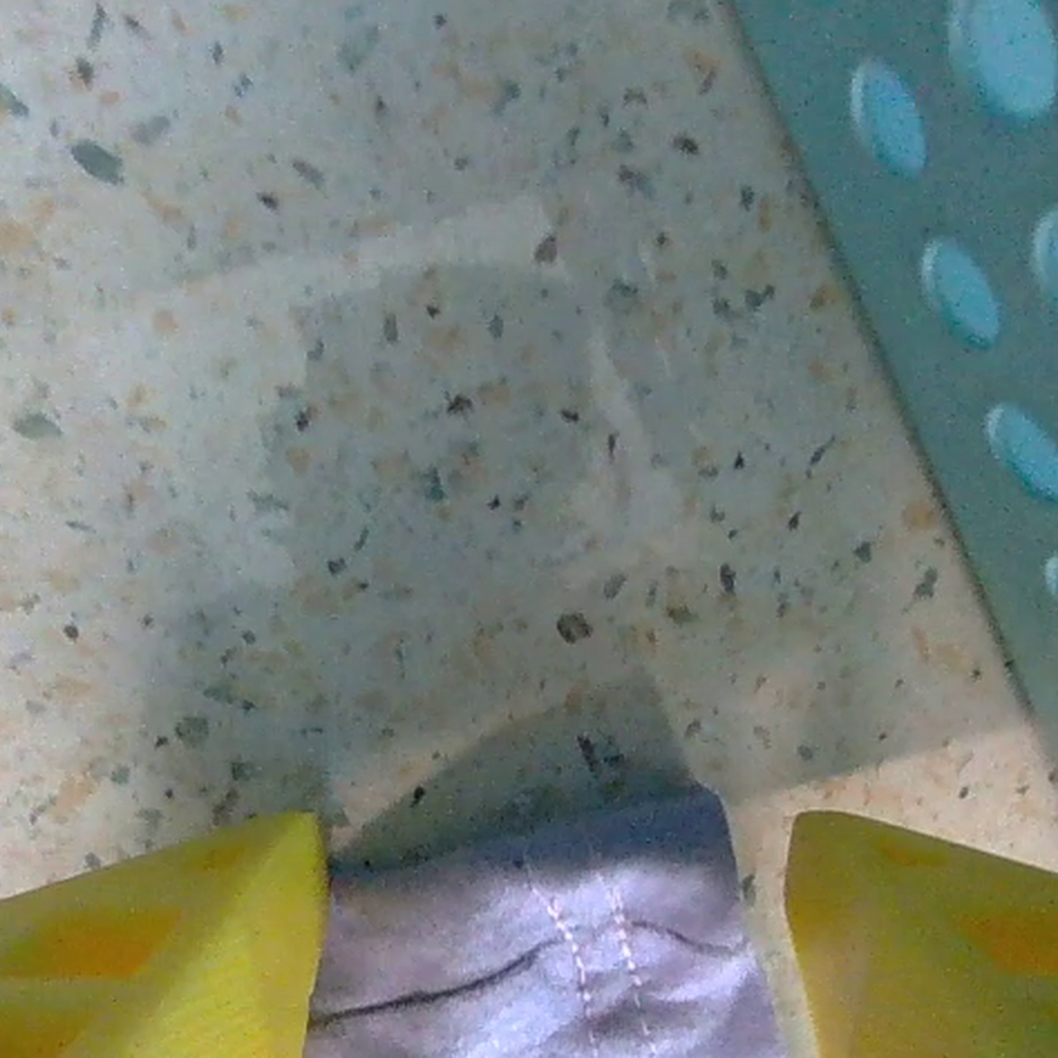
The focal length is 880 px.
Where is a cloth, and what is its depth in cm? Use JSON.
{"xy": [575, 940], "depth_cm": 9.3}
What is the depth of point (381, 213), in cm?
8.6
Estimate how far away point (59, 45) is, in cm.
8.0
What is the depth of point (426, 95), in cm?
8.4
